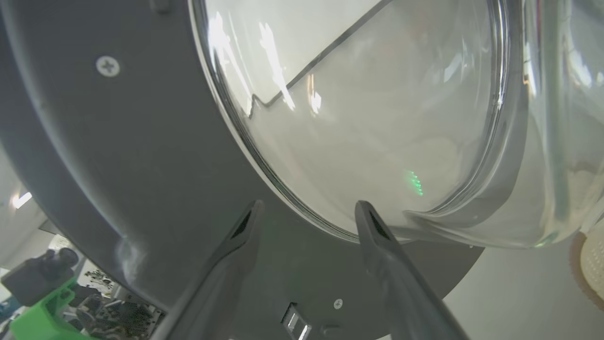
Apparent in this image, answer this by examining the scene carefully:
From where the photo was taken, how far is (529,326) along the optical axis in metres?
0.335

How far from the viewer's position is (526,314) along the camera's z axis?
34.6cm

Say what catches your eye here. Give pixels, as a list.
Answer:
- bowl (378, 118)
